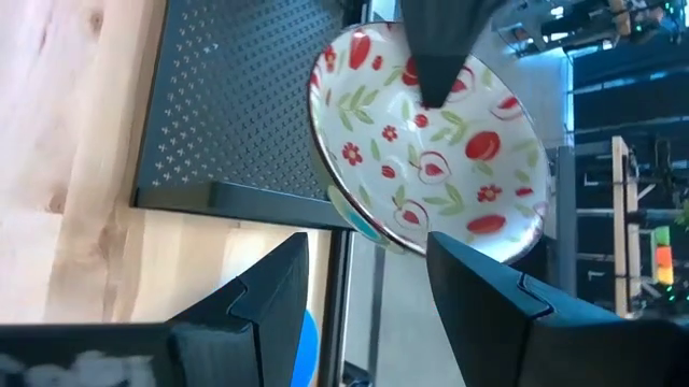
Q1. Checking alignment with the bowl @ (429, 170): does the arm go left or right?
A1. Right

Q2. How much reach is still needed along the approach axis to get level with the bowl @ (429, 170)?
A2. Approximately 0.089 m

